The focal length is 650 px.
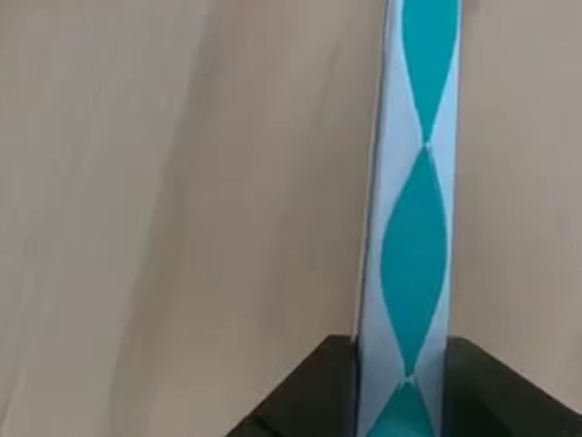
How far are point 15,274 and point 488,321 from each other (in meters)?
0.098

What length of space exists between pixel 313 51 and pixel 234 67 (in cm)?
1.6

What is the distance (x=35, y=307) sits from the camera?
0.140 meters

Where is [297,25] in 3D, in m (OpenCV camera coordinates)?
(0.002, -0.038, 0.131)

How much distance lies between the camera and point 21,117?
0.138m

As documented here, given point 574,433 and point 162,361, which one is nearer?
point 574,433

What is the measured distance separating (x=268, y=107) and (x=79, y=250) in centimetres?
4.9

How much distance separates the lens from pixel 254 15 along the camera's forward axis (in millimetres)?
132

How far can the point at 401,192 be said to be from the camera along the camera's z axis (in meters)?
0.094

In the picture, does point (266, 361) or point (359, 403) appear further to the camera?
point (266, 361)

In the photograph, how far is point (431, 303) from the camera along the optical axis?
0.094 meters

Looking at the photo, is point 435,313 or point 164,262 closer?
point 435,313

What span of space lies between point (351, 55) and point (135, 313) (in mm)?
68

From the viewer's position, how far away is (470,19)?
0.417 feet

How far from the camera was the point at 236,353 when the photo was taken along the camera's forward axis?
0.136 meters

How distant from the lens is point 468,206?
0.129m

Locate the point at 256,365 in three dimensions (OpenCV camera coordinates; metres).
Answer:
(-0.007, 0.031, 0.136)
